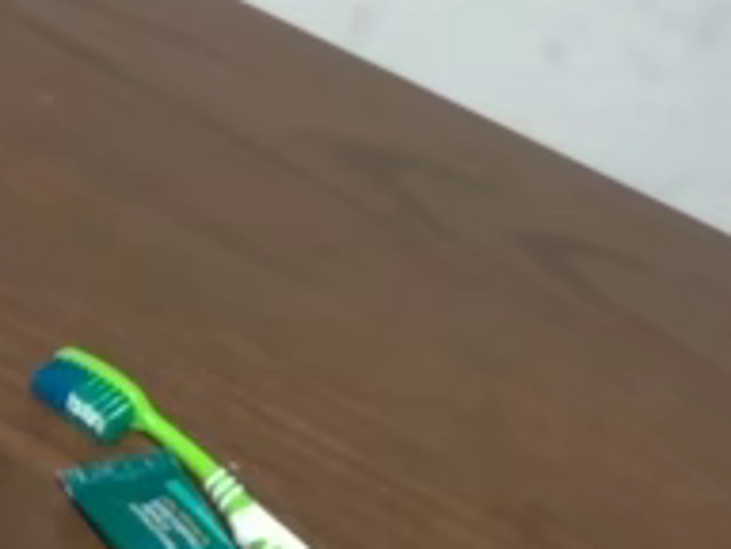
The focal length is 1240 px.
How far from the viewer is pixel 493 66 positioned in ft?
1.968

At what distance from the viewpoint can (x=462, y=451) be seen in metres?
0.393

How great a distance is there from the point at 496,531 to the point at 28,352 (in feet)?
0.480

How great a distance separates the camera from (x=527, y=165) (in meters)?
0.587

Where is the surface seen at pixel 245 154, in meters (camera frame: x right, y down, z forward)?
(-0.048, -0.047, 0.486)

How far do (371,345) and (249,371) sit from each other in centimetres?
5.5

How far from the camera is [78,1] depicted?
1.739 feet

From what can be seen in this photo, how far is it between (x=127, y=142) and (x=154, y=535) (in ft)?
0.657

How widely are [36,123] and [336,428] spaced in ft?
0.536

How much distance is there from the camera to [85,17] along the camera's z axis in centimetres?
52.3

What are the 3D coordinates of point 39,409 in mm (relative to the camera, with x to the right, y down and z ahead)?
(-89, 37, 328)

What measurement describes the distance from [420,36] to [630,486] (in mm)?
266

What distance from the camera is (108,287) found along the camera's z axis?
0.383 metres

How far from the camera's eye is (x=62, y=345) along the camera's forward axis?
0.353m

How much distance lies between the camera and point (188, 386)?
0.361 metres

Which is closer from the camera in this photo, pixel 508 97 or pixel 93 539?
pixel 93 539

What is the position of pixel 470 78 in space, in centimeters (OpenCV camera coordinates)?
(4.9, -9.4, 60.5)

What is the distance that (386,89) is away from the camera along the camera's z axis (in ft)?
1.933

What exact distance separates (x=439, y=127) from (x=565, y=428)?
19.8cm
